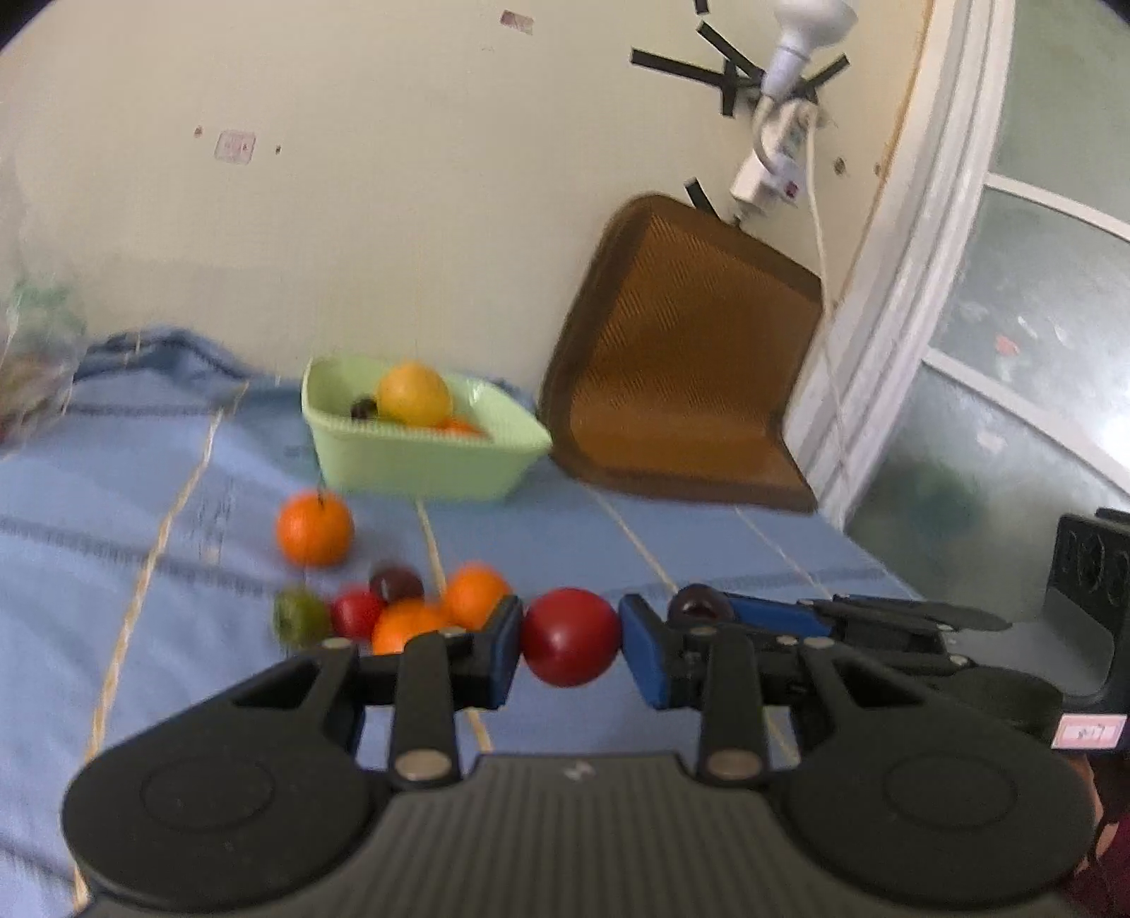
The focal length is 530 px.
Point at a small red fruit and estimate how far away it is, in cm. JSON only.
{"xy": [571, 626], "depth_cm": 14.1}
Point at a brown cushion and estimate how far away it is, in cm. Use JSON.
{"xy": [679, 353], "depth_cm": 55.6}
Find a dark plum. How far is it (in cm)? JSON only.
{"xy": [396, 583], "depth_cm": 22.2}
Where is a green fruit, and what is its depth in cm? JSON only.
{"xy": [301, 616], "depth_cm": 18.6}
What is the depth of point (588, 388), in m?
0.537
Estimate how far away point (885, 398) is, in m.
0.604
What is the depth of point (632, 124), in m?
0.418
